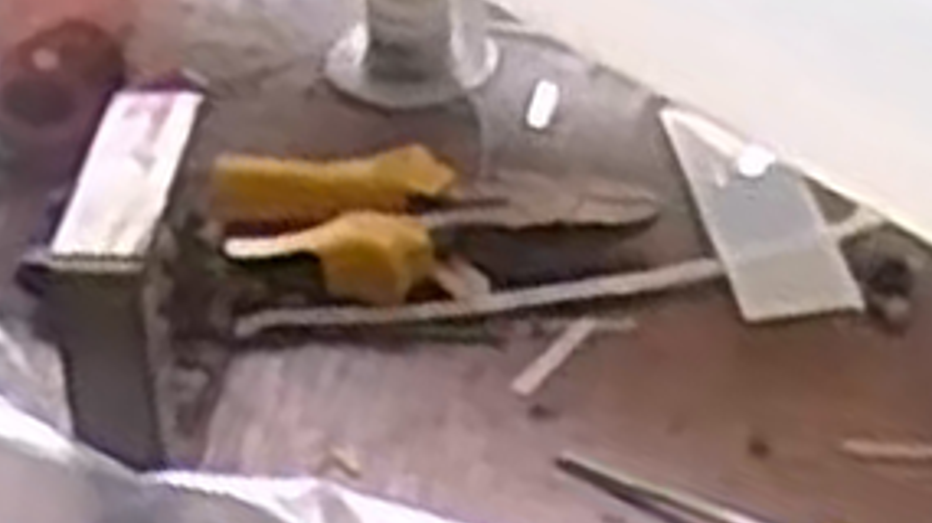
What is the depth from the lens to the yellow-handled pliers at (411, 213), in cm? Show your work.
Edge pixels: (224, 236), (661, 210)
Physical size parallel to the image plane: about 11.1 cm
Size in pixels = sqrt((661 - 224)^2 + (236 - 210)^2) = 438 px
Focal length: about 2530 px
Distance = focal length * physical size / size in pixels = 2530 * 11.1 / 438 = 64.1 cm
